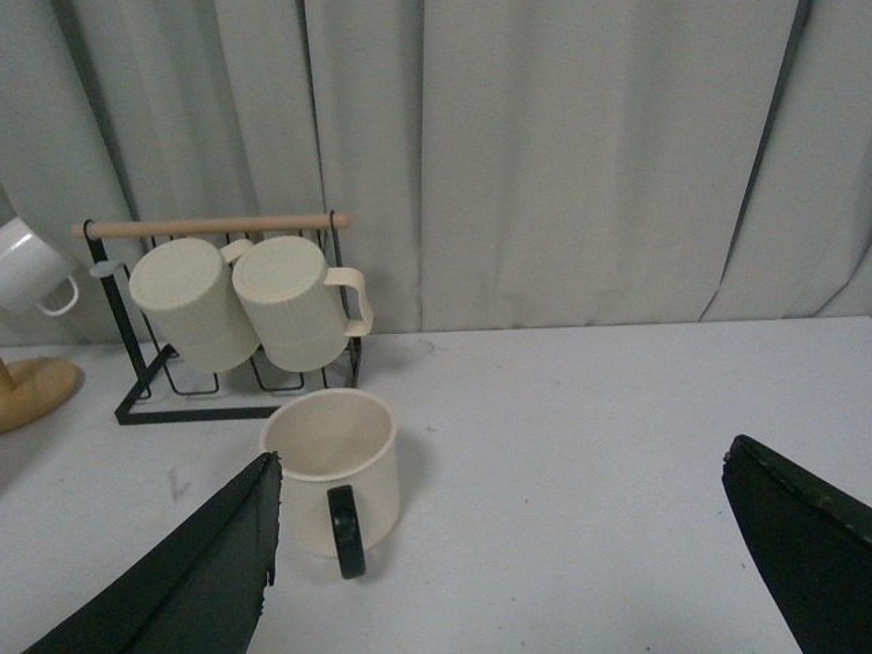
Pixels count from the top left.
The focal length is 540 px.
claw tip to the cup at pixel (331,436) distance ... 0.35 metres
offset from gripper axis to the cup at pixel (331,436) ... 0.09 metres left and 0.22 metres down
